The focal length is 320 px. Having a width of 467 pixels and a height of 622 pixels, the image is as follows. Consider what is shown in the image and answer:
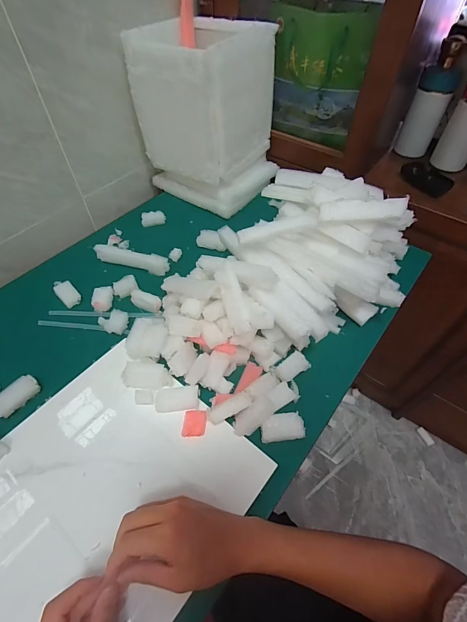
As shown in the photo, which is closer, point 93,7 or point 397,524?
point 93,7

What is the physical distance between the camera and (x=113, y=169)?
2.283ft

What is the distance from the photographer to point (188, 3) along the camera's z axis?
0.604 metres

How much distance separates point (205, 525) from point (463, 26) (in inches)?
35.86

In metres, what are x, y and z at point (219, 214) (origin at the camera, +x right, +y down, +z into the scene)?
(-0.032, -0.216, 0.709)

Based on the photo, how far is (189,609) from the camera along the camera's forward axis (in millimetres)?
319

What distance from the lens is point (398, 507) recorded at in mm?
980

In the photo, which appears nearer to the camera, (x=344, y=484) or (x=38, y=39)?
(x=38, y=39)

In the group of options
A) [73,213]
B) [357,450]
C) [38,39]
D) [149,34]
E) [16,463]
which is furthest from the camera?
[357,450]

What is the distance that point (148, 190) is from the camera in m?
0.779

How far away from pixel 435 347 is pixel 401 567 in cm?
69.3

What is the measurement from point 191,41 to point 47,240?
50.0 centimetres

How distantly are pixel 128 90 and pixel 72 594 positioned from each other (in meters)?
0.779

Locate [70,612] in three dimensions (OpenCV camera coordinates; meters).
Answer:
(-0.138, 0.257, 0.269)

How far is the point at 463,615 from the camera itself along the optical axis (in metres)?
0.262

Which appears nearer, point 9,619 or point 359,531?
point 9,619

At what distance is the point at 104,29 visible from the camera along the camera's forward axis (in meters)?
0.551

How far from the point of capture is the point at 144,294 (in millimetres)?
549

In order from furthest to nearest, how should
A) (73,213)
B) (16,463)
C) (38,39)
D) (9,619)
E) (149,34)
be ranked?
(73,213), (149,34), (38,39), (16,463), (9,619)

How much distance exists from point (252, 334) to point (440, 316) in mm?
624

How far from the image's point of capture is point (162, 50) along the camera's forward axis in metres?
0.535

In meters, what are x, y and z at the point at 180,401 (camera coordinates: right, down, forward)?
(-0.073, 0.125, 0.434)

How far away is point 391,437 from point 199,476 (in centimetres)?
96.4
